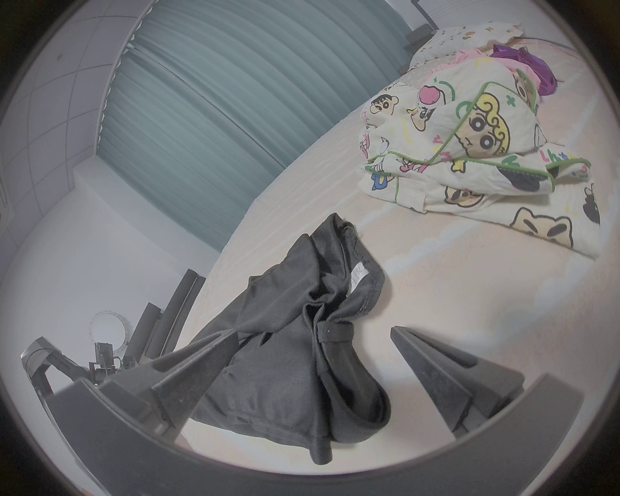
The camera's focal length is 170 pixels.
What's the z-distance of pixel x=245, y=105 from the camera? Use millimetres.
1109 mm
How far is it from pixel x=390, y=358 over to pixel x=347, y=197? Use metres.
0.223 m
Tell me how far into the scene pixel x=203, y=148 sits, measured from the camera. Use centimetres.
136.4 cm
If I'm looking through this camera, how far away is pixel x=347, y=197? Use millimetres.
254 mm
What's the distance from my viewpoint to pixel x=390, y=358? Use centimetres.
9.0 cm
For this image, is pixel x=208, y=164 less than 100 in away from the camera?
yes
